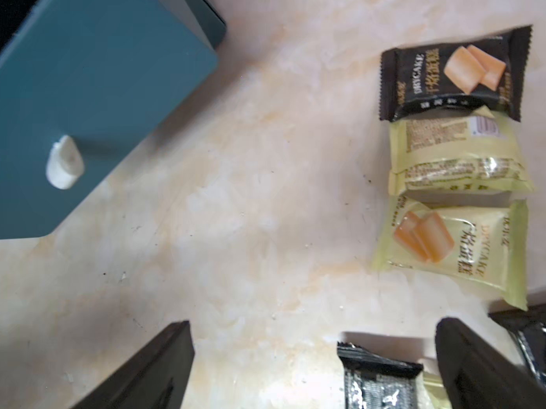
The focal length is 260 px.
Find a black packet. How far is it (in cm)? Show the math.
Position in the image: (379, 392)
Endpoints: (344, 386), (416, 386)
Size in pixels = 416 - 344 = 72 px
Physical size ≈ 4.4 cm
Depth = focal length * physical size / size in pixels = 260 * 4.4 / 72 = 15.9 cm
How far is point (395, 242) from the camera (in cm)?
16.5
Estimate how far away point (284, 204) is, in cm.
21.5
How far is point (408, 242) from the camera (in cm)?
16.3
